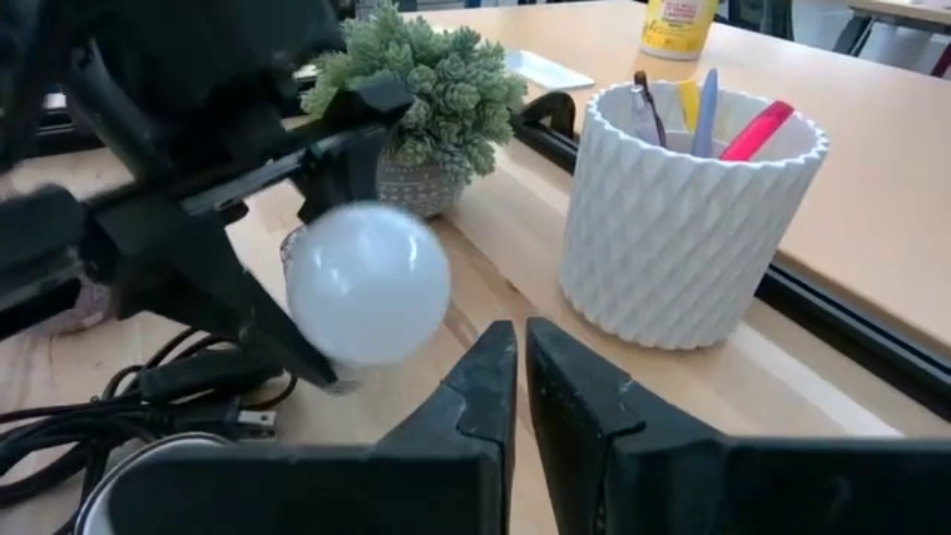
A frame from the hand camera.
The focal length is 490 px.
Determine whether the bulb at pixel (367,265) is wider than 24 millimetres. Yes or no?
yes
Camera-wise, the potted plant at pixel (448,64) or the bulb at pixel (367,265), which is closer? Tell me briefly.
the bulb
